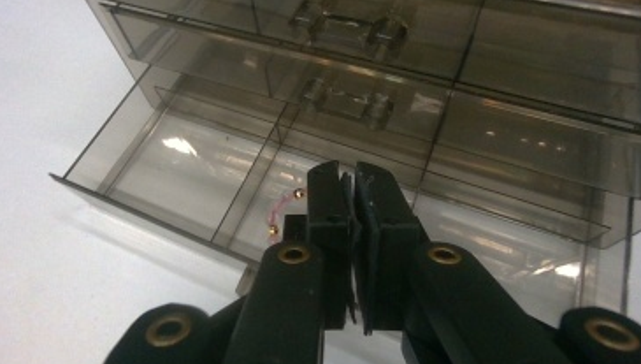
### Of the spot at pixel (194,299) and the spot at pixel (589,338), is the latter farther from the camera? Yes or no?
no

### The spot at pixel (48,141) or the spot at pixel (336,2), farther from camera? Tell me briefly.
The spot at pixel (48,141) is farther.

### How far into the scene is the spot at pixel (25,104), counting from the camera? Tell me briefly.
I'd estimate 0.225 meters.

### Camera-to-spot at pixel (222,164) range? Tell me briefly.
The depth is 0.197 meters.

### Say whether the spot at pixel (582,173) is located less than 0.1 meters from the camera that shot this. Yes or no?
no

